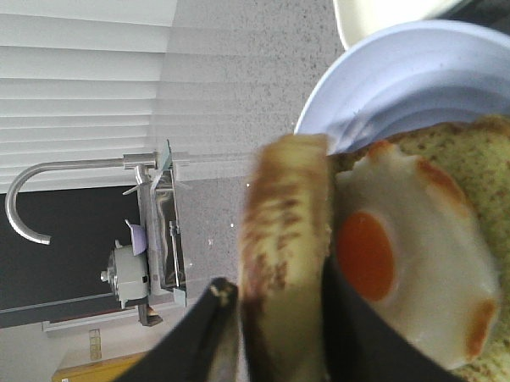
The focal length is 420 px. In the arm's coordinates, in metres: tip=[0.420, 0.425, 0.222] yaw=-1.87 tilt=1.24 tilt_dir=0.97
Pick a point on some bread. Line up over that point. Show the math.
Bread: at (285, 246)
Going straight down, the gripper lands at: (450, 283)
Offset right in the picture ≈ 0.009 m (as if seen from straight overhead; perspective puts the point's pixel left of the landing spot)
Offset up in the picture ≈ 0.019 m
Picture right, in the arm's axes = (cos(yaw), sin(yaw)) = (cos(-1.87), sin(-1.87)) = (-0.295, -0.956)
Picture up, in the arm's axes = (-sin(yaw), cos(yaw)) = (0.956, -0.295)
Move = offset right · picture right + offset up · picture up = 0.009 · (-0.295, -0.956) + 0.019 · (0.956, -0.295) = (0.016, -0.014) m
Goal = tip + move = (0.420, 0.425) + (0.016, -0.014) = (0.436, 0.411) m
Distance to move = √(0.016² + (-0.014)²) = 0.021 m
Lined up before moving (within 0.02 m)? 0.021 ≥ 0.02, so no
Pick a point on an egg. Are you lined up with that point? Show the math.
Egg: at (406, 253)
Going straight down, the gripper lands at: (450, 283)
Offset right in the picture ≈ -0.021 m
Offset up in the picture ≈ 0.006 m
Picture right, in the arm's axes = (cos(yaw), sin(yaw)) = (cos(-1.87), sin(-1.87)) = (-0.295, -0.956)
Picture up, in the arm's axes = (-sin(yaw), cos(yaw)) = (0.956, -0.295)
Move = offset right · picture right + offset up · picture up = -0.021 · (-0.295, -0.956) + 0.006 · (0.956, -0.295) = (0.012, 0.018) m
Goal = tip + move = (0.420, 0.425) + (0.012, 0.018) = (0.432, 0.443) m
Distance to move = √(0.012² + 0.018²) = 0.022 m
Lined up (within 0.02 m)? 0.022 ≥ 0.02, so no
